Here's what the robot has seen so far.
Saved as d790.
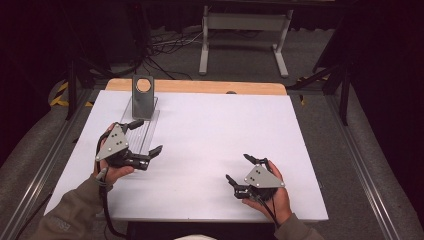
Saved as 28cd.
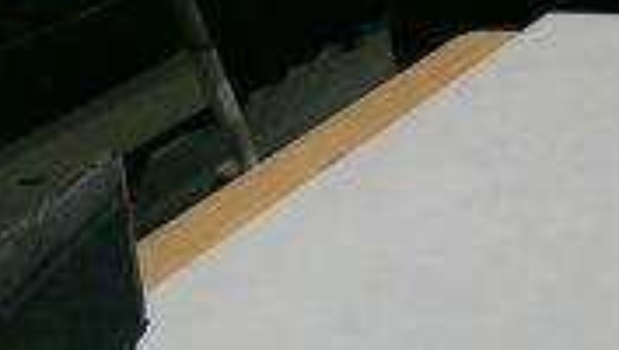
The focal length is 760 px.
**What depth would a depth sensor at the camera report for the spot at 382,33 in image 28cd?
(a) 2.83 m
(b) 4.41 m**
a

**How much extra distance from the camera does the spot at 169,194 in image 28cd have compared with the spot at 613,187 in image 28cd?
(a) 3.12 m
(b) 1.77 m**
b

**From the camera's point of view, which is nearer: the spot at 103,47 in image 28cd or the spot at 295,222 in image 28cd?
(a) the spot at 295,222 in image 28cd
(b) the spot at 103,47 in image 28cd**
a

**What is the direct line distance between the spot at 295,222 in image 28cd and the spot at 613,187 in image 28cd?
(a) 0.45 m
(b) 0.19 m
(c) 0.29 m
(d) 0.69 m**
b

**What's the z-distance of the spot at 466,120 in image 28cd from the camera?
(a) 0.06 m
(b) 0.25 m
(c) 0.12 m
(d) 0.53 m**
d

